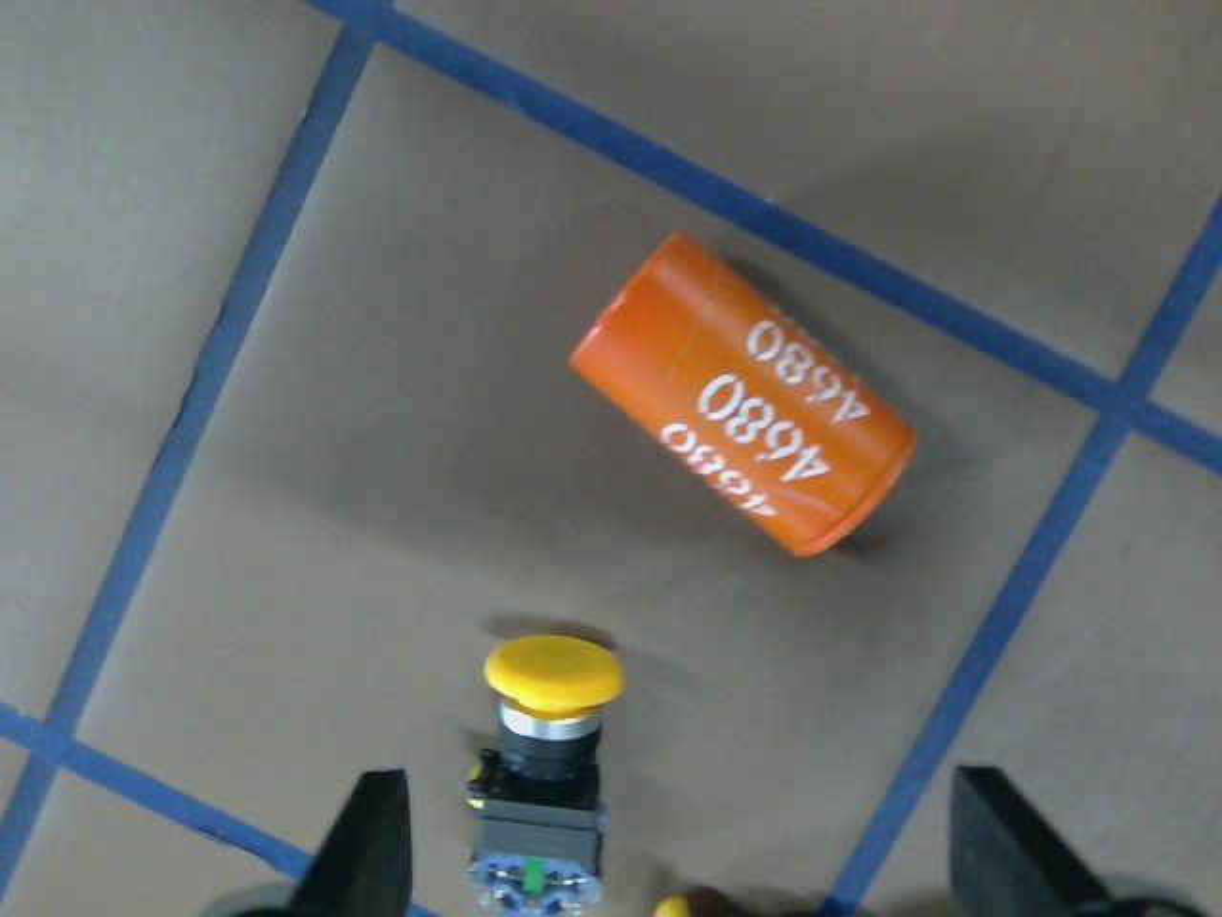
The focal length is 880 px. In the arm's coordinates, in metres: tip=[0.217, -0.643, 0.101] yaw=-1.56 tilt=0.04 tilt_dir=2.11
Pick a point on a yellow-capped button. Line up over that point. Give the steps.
Yellow-capped button: pixel (548, 673)
Where the gripper would land: (668, 612)
Offset right in the picture ≈ -0.032 m
Offset up in the picture ≈ -0.008 m
Picture right, in the arm's axes = (cos(yaw), sin(yaw)) = (cos(-1.56), sin(-1.56)) = (0.011, -1.000)
Picture up, in the arm's axes = (-sin(yaw), cos(yaw)) = (1.000, 0.011)
Move = offset right * picture right + offset up * picture up = -0.032 * (0.011, -1.000) + (-0.008) * (1.000, 0.011) = (-0.008, 0.032) m
Target = tip + move = (0.217, -0.643) + (-0.008, 0.032) = (0.209, -0.611) m
Distance to move = sqrt((-0.008)^2 + 0.032^2) = 0.033 m
Lined up already (within 0.02 m)? 0.033 >= 0.02, so no
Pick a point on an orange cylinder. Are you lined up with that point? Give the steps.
Orange cylinder: pixel (728, 383)
Where the gripper would land: (668, 612)
Offset right in the picture ≈ 0.013 m
Offset up in the picture ≈ 0.070 m
Picture right, in the arm's axes = (cos(yaw), sin(yaw)) = (cos(-1.56), sin(-1.56)) = (0.011, -1.000)
Picture up, in the arm's axes = (-sin(yaw), cos(yaw)) = (1.000, 0.011)
Move = offset right * picture right + offset up * picture up = 0.013 * (0.011, -1.000) + 0.070 * (1.000, 0.011) = (0.070, -0.012) m
Target = tip + move = (0.217, -0.643) + (0.070, -0.012) = (0.287, -0.655) m
Distance to move = sqrt(0.070^2 + (-0.012)^2) = 0.071 m
Lined up (within 0.02 m)? 0.071 >= 0.02, so no
